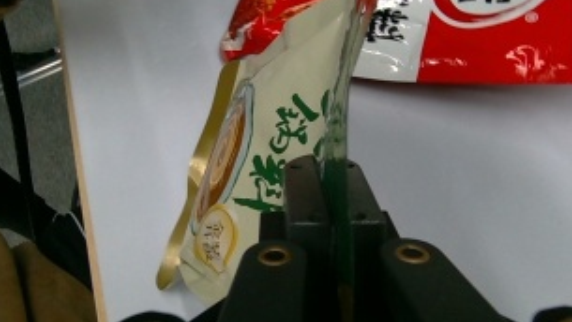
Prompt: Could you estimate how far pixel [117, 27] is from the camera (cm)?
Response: 27.2 centimeters

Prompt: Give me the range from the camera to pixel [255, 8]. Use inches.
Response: 9.1 inches

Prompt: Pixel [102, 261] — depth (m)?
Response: 0.211 meters

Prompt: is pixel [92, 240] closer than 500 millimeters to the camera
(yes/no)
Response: yes

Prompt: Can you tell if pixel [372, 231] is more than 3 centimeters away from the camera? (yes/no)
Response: yes

